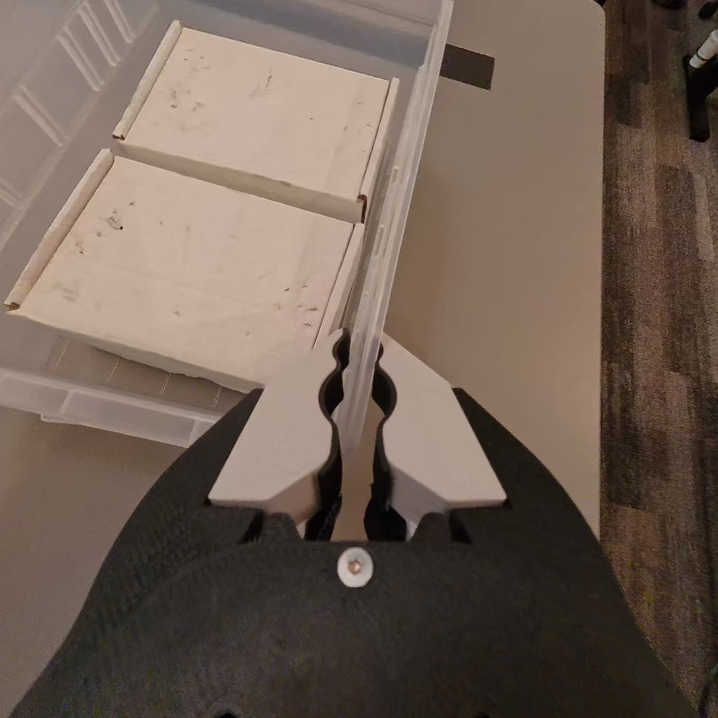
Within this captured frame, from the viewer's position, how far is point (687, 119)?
1453 millimetres

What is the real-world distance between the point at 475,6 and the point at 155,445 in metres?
0.525

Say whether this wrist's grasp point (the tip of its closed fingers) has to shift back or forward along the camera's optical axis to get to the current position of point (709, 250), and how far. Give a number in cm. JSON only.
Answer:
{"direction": "forward", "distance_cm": 109.9}

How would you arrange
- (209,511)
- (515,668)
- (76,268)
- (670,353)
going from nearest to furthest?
(515,668), (209,511), (76,268), (670,353)

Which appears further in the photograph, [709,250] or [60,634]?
[709,250]

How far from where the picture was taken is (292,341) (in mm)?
151

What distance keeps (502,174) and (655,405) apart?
48.43 inches

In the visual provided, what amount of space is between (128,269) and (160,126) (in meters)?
0.093

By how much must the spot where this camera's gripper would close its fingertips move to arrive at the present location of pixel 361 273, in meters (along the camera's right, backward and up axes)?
(0.001, -0.048, 0.042)

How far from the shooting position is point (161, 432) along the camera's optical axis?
14.3cm

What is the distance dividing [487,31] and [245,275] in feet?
1.295

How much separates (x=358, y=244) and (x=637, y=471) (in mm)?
1283

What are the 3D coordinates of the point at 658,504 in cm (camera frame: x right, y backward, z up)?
(94.7, -95.3, -46.1)

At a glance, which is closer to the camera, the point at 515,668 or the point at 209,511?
the point at 515,668

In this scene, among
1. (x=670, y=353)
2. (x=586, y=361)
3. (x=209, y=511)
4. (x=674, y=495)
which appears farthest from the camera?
(x=670, y=353)

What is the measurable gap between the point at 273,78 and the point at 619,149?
73.20 inches

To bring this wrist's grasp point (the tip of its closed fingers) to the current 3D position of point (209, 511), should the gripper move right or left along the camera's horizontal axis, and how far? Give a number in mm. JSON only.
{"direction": "left", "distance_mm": 31}

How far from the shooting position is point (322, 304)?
15.7 cm

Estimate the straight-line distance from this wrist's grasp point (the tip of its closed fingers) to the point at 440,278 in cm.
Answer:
11.6

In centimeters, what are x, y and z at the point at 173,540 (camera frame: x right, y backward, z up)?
(-3.5, -5.6, -3.4)

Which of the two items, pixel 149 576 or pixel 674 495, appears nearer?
pixel 149 576

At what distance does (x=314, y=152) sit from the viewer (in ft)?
0.595

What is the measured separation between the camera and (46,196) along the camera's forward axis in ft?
0.734

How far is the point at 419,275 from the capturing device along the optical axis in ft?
0.775

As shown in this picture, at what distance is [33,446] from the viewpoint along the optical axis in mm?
181

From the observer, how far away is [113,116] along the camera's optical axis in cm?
24.7

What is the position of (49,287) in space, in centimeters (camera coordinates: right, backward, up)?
(-15.2, -14.8, 3.5)
